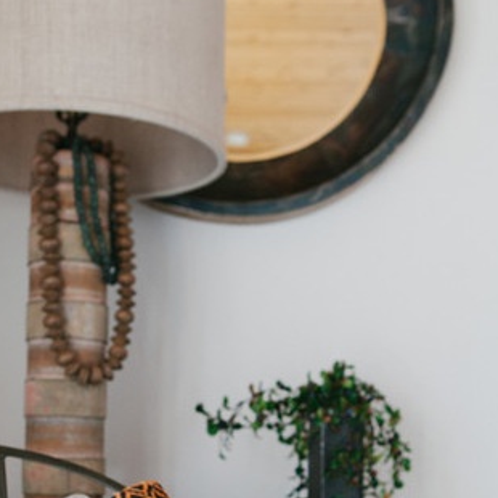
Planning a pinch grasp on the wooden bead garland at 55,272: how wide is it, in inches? 5.6
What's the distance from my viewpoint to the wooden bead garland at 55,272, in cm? 240.5
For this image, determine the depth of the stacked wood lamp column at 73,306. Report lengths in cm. 242.1
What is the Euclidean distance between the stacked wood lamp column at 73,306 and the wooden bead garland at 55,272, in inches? 2.4
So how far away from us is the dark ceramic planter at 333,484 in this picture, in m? 2.541
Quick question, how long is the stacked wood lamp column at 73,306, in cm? 58.6
